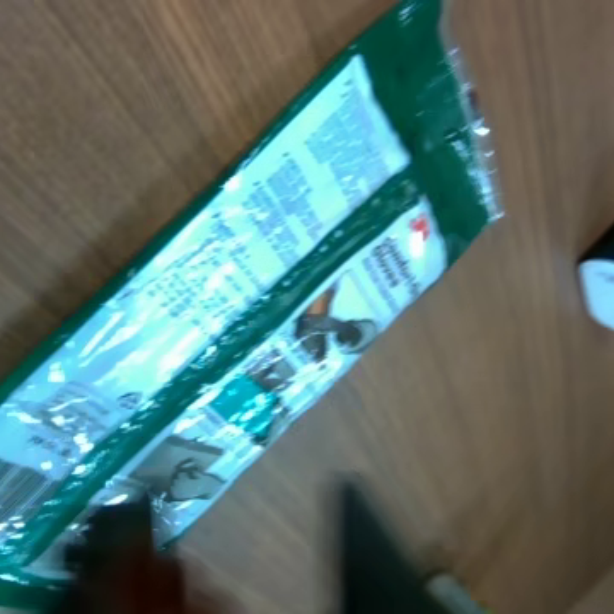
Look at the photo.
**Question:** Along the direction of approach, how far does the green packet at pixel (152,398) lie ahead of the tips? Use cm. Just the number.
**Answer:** 11.2

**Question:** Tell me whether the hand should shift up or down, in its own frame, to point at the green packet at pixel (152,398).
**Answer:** down

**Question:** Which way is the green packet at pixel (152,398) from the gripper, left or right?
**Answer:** left

